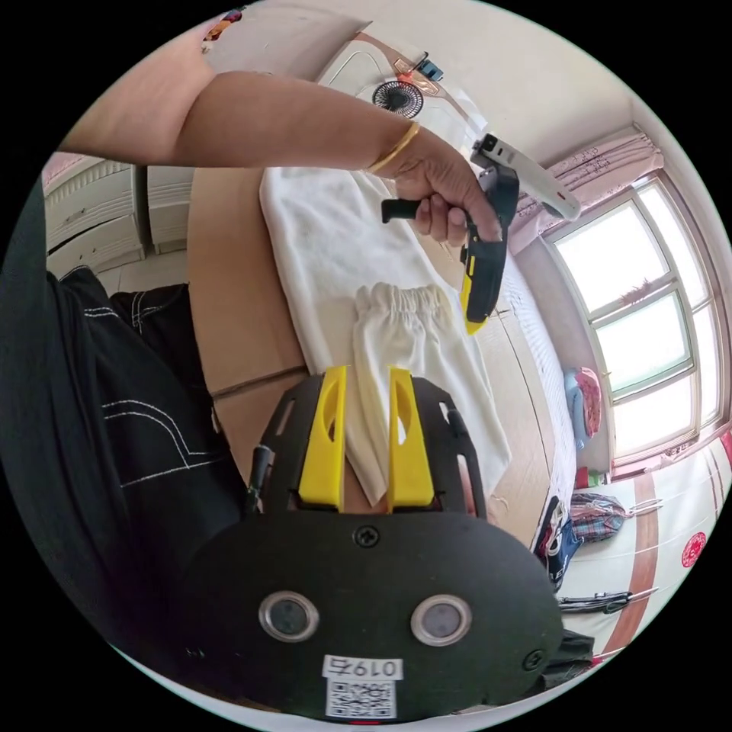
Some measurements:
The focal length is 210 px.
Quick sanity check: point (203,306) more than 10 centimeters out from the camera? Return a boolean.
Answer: True
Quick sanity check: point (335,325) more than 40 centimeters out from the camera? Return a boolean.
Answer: False
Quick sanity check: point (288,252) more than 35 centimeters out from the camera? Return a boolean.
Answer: False
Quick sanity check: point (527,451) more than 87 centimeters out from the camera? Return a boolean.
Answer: False
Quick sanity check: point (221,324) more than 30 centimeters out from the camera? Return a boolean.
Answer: False
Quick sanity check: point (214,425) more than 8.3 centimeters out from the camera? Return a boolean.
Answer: True
